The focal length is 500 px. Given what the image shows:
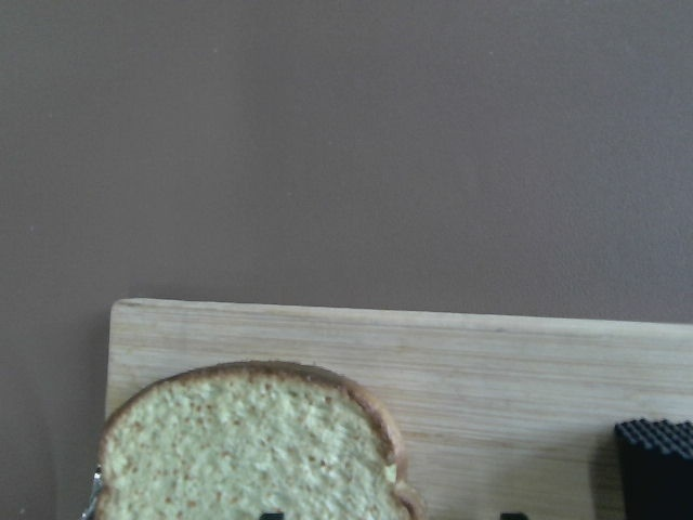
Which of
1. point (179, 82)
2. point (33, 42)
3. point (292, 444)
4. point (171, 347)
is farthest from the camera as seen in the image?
point (33, 42)

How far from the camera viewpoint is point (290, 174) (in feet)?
0.652

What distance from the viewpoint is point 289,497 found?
15.4 cm

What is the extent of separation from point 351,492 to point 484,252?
91mm

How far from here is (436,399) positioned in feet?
0.537

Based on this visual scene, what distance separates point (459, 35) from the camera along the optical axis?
18.7 cm

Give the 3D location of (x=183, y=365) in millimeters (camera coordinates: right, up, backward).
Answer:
(-61, -40, -185)

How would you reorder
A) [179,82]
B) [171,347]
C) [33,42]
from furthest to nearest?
[33,42] > [179,82] > [171,347]

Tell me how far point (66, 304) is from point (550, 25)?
0.739 feet

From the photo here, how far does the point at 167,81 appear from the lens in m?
0.215

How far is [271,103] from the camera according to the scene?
0.666ft

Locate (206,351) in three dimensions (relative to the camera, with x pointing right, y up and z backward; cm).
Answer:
(-5.2, -3.4, -18.3)

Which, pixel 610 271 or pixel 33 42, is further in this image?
pixel 33 42

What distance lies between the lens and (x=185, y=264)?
0.207 metres

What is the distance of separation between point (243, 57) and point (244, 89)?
0.013m

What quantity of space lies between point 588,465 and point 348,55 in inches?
6.55

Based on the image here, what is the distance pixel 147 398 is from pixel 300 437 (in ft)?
0.176

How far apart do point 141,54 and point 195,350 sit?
0.132 metres

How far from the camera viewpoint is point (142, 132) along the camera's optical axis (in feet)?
0.709

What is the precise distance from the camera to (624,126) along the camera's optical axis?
171mm

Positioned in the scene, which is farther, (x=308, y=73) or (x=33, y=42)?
(x=33, y=42)

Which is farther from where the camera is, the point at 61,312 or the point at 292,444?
the point at 61,312

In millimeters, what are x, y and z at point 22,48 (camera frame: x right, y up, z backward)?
(-154, 99, -235)
